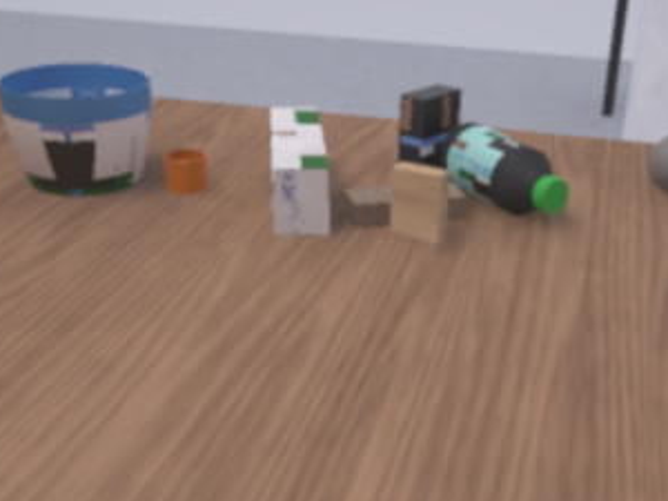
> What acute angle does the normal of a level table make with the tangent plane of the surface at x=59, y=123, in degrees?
about 4°
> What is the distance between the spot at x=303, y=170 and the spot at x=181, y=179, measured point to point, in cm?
about 15 cm
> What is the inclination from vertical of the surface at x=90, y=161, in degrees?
about 12°
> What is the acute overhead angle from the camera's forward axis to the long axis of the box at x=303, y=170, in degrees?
about 4°
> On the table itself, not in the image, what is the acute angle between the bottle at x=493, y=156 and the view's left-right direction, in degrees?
about 61°
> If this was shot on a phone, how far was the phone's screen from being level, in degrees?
about 68°
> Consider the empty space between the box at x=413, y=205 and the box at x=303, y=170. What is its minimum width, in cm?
about 5 cm
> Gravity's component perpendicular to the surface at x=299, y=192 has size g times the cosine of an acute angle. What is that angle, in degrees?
about 90°
